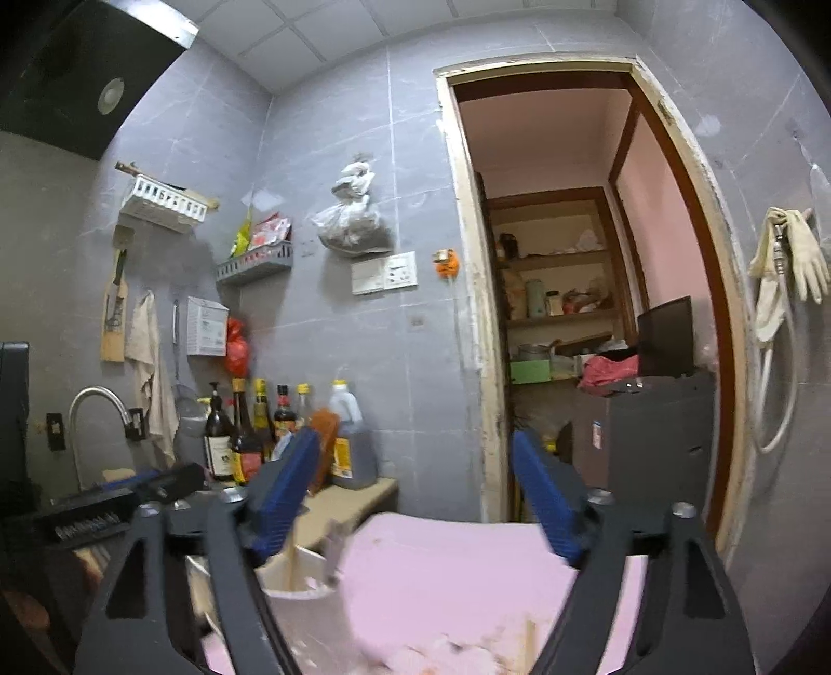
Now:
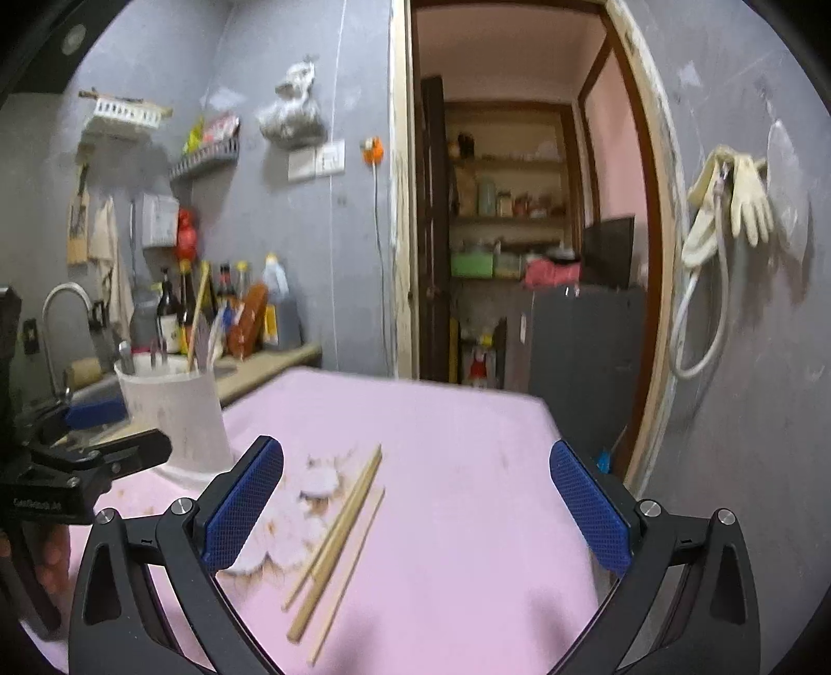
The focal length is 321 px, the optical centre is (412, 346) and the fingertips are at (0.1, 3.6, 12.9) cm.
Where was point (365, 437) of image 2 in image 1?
[507, 608]
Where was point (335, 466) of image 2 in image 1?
[488, 647]
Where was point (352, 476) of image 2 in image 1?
[512, 655]
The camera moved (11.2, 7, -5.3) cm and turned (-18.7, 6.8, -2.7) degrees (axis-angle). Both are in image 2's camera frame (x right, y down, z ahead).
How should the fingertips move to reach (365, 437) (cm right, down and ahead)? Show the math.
Match in image 1: (507, 608)
Lens distortion: too large to triangulate
Estimated depth: about 38.0 cm
Right of the camera: about -5.7 cm
Down from the camera: about 11.2 cm
From the fingertips = (right, down, depth) - fingertips = (-5.7, 11.2, 38.0) - (0.1, 3.6, 12.9) = (-5.8, 7.6, 25.1) cm
Between the fingers? no
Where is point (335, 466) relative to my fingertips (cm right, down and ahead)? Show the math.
Match in image 1: (488, 647)
Lens distortion: too large to triangulate
Estimated depth: about 32.1 cm
Right of the camera: about -8.2 cm
Down from the camera: about 12.9 cm
From the fingertips = (right, down, depth) - fingertips = (-8.2, 12.9, 32.1) - (0.1, 3.6, 12.9) = (-8.3, 9.3, 19.2) cm
Between the fingers? no
